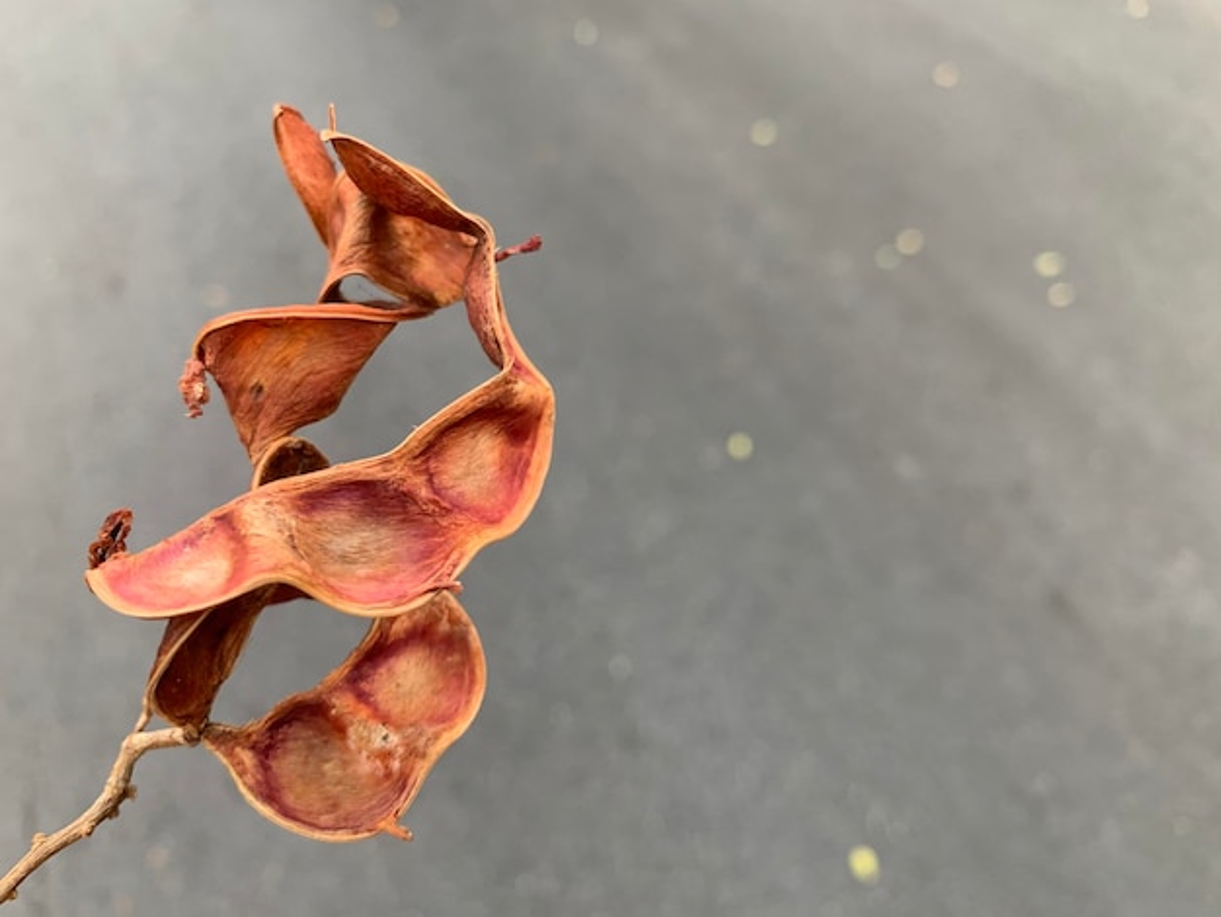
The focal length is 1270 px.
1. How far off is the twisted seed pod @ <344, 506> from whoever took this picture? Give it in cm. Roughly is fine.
15
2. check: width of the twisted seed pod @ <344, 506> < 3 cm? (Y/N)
N
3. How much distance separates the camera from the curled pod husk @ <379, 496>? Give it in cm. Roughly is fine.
16
